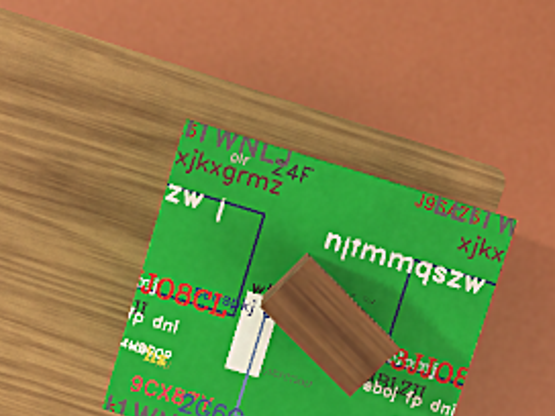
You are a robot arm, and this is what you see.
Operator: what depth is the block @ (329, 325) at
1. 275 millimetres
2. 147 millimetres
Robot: 1
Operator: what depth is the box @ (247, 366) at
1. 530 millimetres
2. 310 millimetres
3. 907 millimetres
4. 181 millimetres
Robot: 2
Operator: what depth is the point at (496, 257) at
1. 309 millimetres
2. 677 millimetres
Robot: 1
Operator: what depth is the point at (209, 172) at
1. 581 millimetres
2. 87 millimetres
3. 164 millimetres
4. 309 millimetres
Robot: 4
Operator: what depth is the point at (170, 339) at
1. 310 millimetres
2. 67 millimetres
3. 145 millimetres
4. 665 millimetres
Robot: 1
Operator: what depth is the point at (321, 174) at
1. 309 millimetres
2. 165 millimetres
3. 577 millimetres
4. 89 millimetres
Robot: 1
